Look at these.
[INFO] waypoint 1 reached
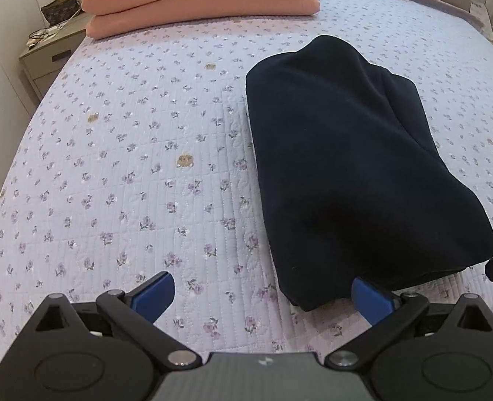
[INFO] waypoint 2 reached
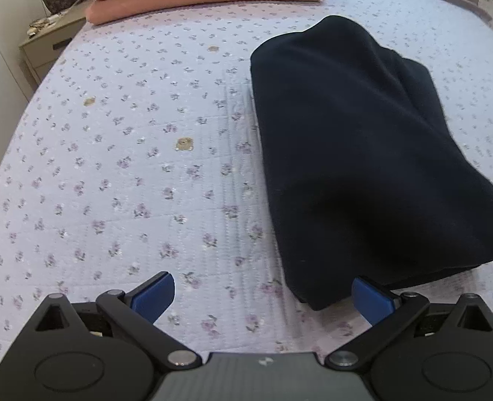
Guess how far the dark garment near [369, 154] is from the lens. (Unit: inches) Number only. 7.5
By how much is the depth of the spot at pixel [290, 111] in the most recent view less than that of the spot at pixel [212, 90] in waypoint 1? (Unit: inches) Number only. 6.4
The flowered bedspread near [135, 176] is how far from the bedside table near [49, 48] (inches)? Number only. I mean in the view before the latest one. 50.1
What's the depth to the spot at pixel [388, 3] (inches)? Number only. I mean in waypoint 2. 22.4
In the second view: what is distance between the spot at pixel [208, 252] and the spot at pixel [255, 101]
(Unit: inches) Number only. 5.8
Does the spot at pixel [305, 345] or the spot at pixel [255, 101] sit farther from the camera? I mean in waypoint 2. spot at pixel [255, 101]
